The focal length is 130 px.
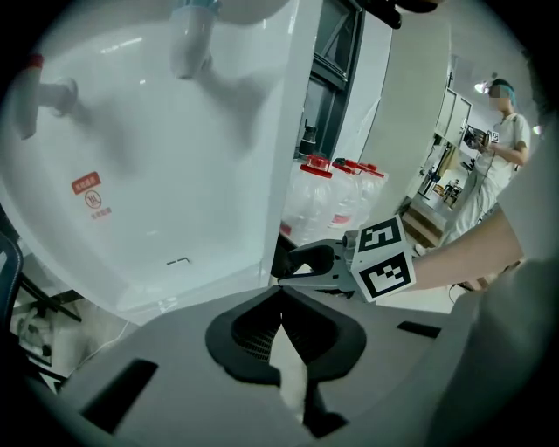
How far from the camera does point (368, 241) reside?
0.467 ft

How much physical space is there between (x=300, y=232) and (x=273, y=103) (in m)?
0.491

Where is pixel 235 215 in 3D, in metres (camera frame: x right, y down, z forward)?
(-0.055, -0.007, 0.160)

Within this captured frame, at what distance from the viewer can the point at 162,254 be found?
0.132m

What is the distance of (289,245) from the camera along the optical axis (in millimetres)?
555

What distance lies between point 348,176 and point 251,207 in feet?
1.936

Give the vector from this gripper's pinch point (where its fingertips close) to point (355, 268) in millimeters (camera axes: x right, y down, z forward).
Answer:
(72, -4, 12)

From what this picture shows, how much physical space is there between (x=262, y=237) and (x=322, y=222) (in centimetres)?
40.3

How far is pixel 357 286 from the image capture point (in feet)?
0.442

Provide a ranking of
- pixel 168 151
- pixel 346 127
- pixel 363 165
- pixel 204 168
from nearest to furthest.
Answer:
pixel 168 151 → pixel 204 168 → pixel 363 165 → pixel 346 127

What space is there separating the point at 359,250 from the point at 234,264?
176 millimetres

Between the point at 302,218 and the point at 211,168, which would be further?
the point at 302,218

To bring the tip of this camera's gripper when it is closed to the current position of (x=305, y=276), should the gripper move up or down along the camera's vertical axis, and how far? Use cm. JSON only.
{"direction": "down", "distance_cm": 3.0}

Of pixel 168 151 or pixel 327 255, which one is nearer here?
pixel 168 151

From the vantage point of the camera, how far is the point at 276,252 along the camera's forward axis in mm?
557

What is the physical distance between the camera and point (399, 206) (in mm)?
728

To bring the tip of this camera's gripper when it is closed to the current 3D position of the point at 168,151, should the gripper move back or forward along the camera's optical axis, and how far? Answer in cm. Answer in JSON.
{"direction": "back", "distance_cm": 2.9}

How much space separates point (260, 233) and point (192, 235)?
0.088 metres

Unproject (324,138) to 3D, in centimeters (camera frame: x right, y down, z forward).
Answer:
(40.1, -73.4, 102.9)

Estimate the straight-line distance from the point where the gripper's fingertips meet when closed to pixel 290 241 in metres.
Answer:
0.451

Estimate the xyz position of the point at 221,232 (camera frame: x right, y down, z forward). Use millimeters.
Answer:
(-77, 16, 166)

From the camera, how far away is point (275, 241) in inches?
8.01

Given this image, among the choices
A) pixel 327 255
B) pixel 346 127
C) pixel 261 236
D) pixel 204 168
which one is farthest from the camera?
pixel 346 127

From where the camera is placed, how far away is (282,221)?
1.782ft

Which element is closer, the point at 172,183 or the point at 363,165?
the point at 172,183

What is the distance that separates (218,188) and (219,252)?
105 millimetres

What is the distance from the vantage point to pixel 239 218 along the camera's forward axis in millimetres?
167
